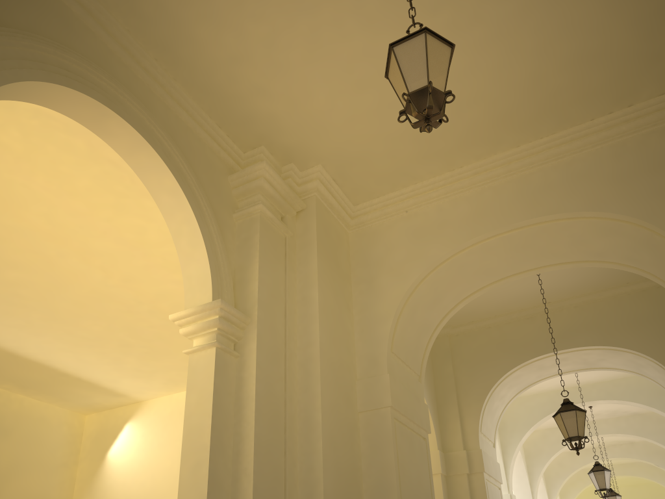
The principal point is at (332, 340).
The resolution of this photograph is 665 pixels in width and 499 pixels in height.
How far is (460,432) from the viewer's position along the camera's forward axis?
11.0m

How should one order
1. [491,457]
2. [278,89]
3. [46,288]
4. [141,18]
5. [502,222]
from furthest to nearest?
[491,457] → [46,288] → [502,222] → [278,89] → [141,18]

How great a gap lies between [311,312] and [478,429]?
18.1 feet

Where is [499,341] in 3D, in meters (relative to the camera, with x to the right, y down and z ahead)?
(3.35, 0.02, 11.40)

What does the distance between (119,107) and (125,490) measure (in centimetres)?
1165

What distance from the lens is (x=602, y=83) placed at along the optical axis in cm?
641

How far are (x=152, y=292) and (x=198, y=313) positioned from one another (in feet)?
16.1

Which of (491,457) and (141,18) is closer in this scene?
(141,18)

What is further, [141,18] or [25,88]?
[141,18]

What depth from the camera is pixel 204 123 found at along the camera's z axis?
6610 millimetres

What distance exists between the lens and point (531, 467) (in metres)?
18.9

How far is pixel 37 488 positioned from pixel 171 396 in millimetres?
4088

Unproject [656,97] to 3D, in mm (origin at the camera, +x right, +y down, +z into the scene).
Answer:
(3762, -2816, 6609)

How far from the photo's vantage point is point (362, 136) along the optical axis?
23.0 ft

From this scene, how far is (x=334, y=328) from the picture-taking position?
7.08 meters

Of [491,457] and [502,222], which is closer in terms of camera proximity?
[502,222]

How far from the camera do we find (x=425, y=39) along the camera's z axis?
3.64 meters

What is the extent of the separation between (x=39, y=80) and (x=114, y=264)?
5.23 m

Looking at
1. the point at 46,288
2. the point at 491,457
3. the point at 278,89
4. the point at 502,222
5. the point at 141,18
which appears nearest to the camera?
the point at 141,18

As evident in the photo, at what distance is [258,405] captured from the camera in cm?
579

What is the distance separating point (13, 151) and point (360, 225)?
15.1 ft

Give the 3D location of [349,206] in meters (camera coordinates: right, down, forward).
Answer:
(0.24, -1.90, 8.11)

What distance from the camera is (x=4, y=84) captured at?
4231 millimetres
